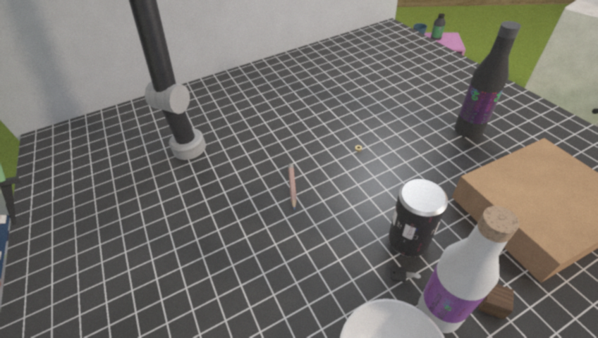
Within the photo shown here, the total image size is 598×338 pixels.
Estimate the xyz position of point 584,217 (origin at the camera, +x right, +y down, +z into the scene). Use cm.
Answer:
(42.7, 7.3, 49.4)

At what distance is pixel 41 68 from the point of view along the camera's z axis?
2.481 feet

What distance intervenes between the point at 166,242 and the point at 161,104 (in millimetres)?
255

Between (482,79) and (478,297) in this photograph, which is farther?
(482,79)

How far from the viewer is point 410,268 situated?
0.52 m

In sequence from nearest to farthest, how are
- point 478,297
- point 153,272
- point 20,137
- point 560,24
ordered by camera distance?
point 478,297 → point 153,272 → point 20,137 → point 560,24

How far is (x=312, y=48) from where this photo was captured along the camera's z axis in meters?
1.02

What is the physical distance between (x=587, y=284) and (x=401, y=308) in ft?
0.94

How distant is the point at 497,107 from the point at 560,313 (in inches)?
18.82

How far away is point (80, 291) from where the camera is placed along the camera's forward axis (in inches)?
20.82

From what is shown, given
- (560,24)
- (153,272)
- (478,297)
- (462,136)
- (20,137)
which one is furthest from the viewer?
(560,24)

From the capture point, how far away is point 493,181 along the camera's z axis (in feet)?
1.81

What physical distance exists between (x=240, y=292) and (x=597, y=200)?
0.57 metres

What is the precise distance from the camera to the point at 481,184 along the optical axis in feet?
1.80

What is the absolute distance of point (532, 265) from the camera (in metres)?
0.49

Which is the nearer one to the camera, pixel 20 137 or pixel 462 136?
pixel 462 136

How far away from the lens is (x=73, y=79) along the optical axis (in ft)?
2.63

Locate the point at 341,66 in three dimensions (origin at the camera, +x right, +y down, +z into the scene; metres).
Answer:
(0.122, -0.293, 0.943)

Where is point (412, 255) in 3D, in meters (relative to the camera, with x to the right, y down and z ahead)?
(0.180, 0.137, 0.523)

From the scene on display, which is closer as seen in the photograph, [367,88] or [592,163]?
[592,163]

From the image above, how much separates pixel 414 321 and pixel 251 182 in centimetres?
37.9

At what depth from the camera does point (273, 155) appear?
2.341 ft

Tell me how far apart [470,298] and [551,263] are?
18.9 cm
